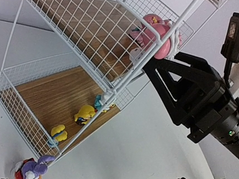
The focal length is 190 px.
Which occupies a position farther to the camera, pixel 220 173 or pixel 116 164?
pixel 220 173

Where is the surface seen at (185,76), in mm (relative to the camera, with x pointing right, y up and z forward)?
(67, 14, 184)

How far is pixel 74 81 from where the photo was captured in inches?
20.79

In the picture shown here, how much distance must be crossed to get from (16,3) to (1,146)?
480 millimetres

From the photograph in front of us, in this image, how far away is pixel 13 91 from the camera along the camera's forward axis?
0.372m

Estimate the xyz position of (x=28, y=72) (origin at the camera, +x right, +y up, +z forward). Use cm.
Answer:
(-23.4, 4.5, 44.8)

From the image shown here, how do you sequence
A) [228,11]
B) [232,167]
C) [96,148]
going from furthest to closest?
[228,11], [232,167], [96,148]

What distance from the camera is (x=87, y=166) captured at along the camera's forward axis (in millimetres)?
391

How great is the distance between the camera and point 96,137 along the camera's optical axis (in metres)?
0.461

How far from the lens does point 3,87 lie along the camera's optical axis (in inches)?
14.48

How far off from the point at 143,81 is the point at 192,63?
587mm

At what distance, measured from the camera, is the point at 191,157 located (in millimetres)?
679

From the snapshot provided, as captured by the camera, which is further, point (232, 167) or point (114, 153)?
point (232, 167)

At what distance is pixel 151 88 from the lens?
0.816 metres

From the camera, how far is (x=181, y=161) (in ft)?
2.035

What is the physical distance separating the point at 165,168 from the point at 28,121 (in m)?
0.426

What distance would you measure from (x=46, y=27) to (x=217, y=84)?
623 mm

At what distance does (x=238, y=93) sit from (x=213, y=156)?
69.9cm

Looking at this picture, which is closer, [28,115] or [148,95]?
[28,115]

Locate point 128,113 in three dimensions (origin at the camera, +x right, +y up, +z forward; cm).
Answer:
(3.1, -7.8, 60.6)

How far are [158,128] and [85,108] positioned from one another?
340 mm

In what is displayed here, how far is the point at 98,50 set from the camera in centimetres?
21.8

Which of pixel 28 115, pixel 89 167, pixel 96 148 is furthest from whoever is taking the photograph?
pixel 96 148
